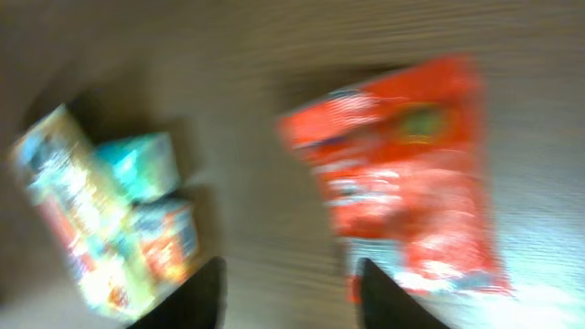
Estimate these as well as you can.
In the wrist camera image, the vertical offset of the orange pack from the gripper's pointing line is 1.1 centimeters up.
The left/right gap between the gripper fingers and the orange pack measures 5.7 centimeters right.
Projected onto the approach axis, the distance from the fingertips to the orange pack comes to 9.7 centimeters.
